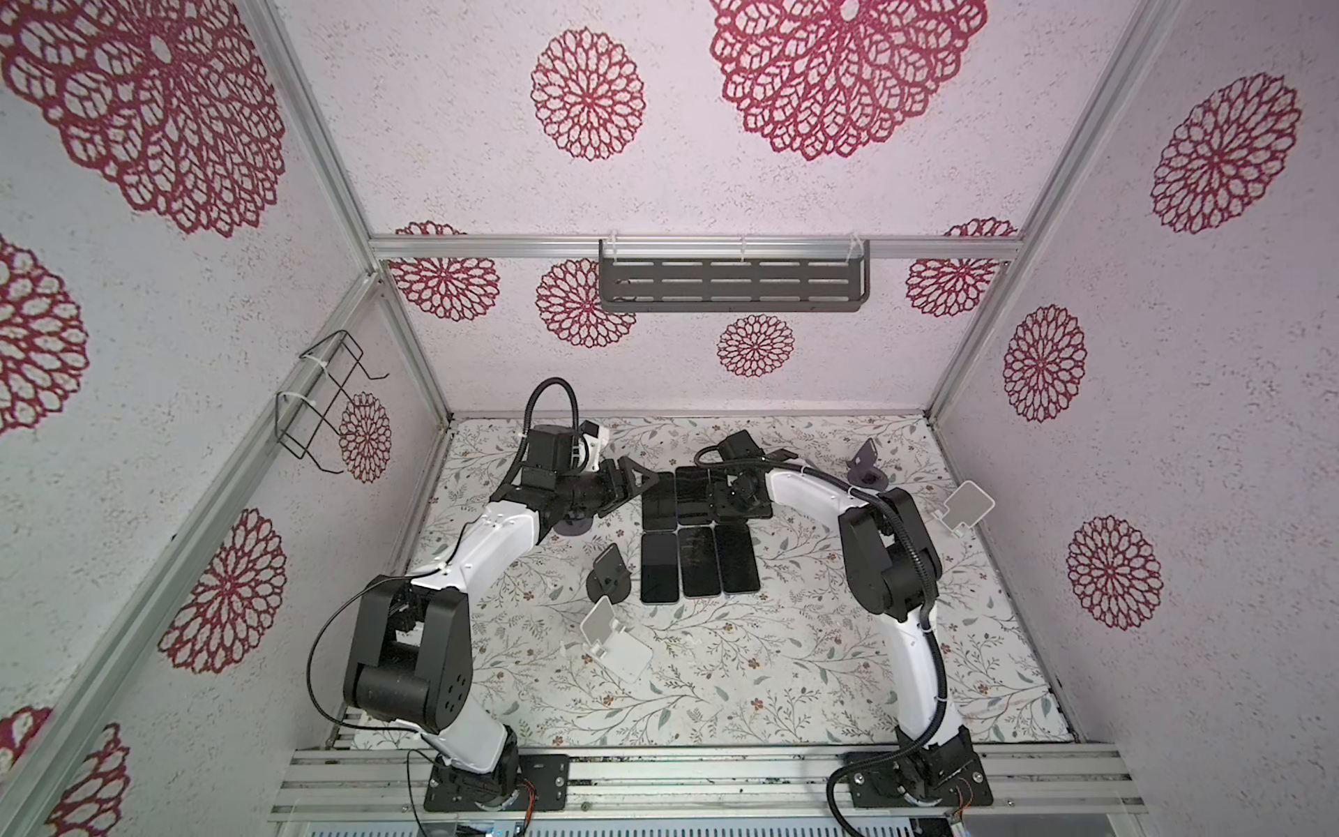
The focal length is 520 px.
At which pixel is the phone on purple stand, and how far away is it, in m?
(658, 508), 1.080 m
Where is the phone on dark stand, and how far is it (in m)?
(659, 548), 1.001 m
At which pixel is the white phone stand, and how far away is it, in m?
(628, 655), 0.874 m
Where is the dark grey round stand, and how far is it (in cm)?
(611, 577), 91.0 cm
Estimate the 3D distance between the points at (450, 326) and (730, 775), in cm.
98.5
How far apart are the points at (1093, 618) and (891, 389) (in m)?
0.608
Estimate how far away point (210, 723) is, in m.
0.641
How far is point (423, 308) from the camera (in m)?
1.057
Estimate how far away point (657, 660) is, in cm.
87.4
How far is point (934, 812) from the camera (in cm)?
73.2
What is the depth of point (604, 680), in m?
0.851
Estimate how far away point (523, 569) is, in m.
0.981
